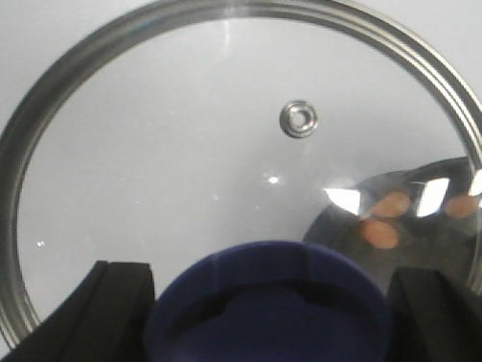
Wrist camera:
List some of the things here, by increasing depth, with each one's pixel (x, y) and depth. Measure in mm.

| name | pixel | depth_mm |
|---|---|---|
| orange food piece | [395, 204] | 270 |
| orange food piece | [380, 234] | 275 |

